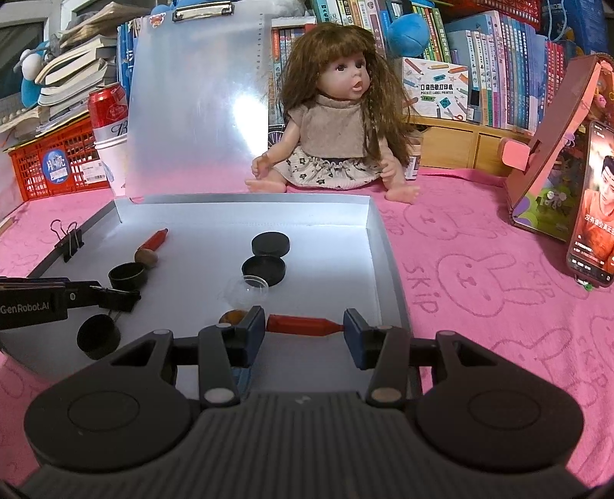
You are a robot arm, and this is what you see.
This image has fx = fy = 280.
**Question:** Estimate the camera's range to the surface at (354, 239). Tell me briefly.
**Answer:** Approximately 258 mm.

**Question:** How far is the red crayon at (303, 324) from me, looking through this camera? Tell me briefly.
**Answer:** 169 mm from the camera.

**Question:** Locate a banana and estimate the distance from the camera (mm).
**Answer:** I can't spot any banana.

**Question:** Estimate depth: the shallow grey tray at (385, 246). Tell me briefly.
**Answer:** It's 204 mm away.

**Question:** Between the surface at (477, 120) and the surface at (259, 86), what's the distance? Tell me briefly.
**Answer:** Roughly 358 mm.

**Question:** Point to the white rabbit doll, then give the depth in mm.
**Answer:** I don't see the white rabbit doll anywhere in the frame.

